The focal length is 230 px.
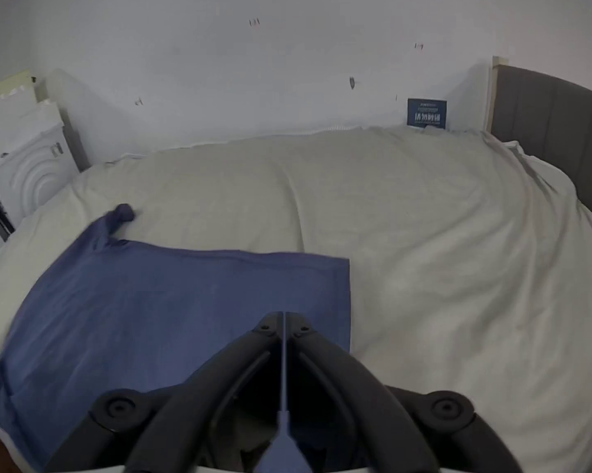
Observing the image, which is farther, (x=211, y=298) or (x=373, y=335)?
(x=211, y=298)

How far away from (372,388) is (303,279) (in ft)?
0.790

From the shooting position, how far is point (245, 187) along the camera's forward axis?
501 millimetres

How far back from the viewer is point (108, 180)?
2.288 ft

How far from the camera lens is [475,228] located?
12.36 inches

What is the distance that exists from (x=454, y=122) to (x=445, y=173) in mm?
547

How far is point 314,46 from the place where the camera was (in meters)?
0.653

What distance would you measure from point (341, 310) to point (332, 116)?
0.798 metres

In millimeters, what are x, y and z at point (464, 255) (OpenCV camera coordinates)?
(244, 34, 284)

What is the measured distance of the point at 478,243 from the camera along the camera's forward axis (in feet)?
0.960

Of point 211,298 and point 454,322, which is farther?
point 211,298

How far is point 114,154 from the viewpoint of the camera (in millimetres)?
1032

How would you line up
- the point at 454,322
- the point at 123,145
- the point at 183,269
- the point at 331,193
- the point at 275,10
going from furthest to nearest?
the point at 123,145 → the point at 275,10 → the point at 331,193 → the point at 183,269 → the point at 454,322

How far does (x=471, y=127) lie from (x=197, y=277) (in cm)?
113.0

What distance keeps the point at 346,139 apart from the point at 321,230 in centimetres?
45.5

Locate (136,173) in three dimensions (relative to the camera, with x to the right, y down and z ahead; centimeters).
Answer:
(-58.9, -22.2, 70.5)

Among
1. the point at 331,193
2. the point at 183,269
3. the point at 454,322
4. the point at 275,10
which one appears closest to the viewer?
the point at 454,322

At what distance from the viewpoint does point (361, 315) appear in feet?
0.832

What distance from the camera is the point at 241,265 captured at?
322 millimetres

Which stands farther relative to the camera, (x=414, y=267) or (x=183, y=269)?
(x=183, y=269)

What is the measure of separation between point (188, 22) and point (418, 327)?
1159 millimetres

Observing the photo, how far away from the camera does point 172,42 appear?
2.113ft

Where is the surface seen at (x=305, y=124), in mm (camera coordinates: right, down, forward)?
(41, -446, 858)
